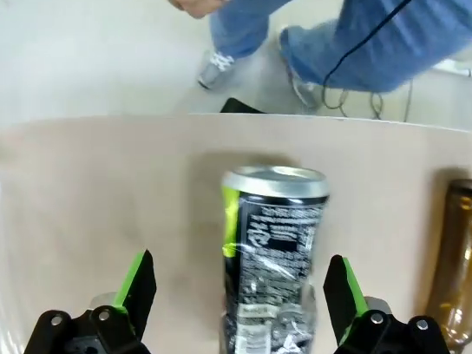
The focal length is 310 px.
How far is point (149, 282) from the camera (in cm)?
13.3
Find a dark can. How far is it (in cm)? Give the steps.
Position in the image: (276, 260)
Endpoints: (224, 267), (310, 268)
Apparent size = sqrt((310 - 224)^2 + (268 - 267)^2) = 86 px
Physical size: about 3.8 cm
Depth = focal length * physical size / apparent size = 310 * 3.8 / 86 = 13.7 cm
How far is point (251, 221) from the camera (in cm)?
12.6
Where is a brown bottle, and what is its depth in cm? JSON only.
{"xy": [461, 260], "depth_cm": 16.1}
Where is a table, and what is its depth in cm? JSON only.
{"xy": [70, 191], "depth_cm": 15.9}
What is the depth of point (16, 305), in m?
0.167
